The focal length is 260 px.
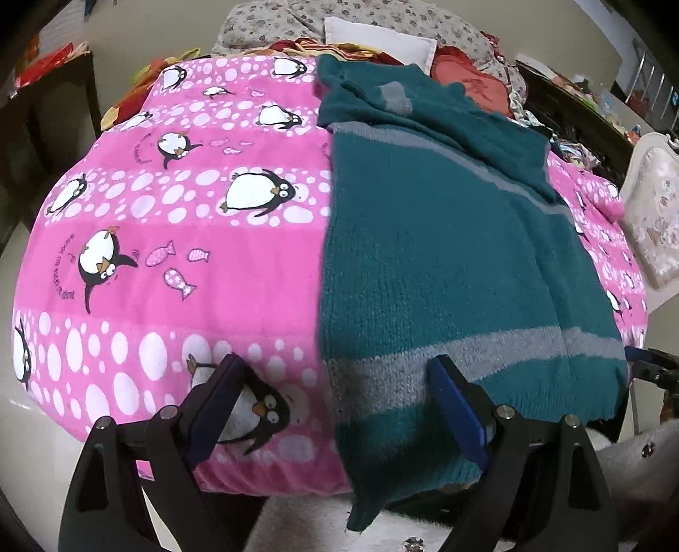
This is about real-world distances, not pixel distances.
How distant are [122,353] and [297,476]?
0.111 metres

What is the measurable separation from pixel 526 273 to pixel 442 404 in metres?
0.155

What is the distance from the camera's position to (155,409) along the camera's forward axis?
0.312 feet

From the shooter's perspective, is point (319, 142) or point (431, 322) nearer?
point (431, 322)

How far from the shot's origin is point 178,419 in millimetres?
64

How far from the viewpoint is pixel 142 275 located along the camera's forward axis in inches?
4.62

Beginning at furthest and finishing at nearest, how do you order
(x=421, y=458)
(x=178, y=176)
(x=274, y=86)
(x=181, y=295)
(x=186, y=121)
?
(x=274, y=86)
(x=186, y=121)
(x=178, y=176)
(x=181, y=295)
(x=421, y=458)

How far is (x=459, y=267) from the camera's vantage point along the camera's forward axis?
0.154 meters

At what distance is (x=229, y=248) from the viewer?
0.141 meters

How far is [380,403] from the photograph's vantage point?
0.344 feet

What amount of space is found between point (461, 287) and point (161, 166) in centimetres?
25.3

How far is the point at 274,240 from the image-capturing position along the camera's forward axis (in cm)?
14.9

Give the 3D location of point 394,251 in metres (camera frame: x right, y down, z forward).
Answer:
(0.032, -0.019, 0.144)

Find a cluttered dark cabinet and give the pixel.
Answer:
(564,98)

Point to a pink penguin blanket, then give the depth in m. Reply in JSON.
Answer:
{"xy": [191, 237], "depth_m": 0.139}

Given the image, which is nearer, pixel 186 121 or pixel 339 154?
pixel 339 154

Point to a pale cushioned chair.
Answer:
(654,212)

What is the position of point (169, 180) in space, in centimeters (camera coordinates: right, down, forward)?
(-13.2, -8.3, 16.3)

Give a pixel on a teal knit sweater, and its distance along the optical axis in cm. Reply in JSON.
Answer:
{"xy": [446, 254], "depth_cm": 15.6}

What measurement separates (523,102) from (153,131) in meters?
1.404

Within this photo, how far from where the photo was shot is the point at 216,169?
0.585ft

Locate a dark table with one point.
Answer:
(86, 79)
